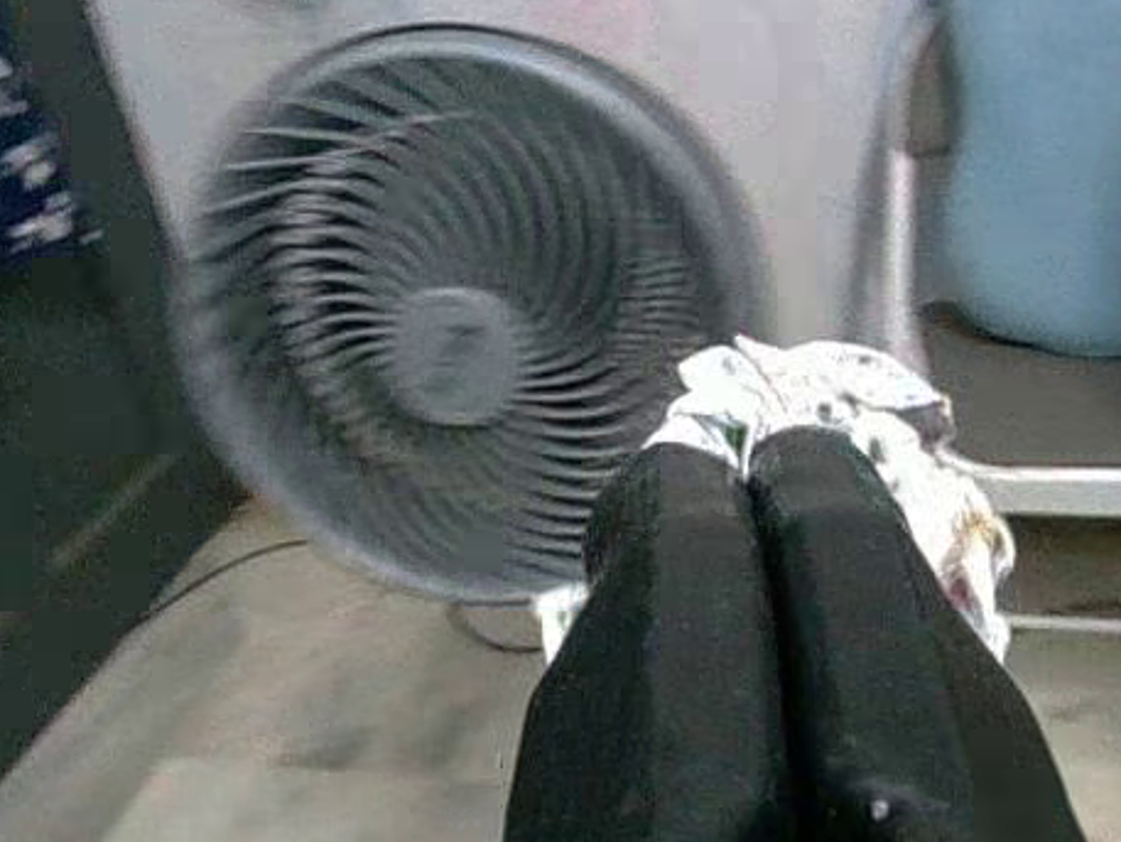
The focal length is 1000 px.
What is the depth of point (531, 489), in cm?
44.4
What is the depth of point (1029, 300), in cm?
92.6
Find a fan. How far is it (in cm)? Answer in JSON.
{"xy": [459, 244], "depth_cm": 40.8}
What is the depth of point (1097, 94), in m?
0.88
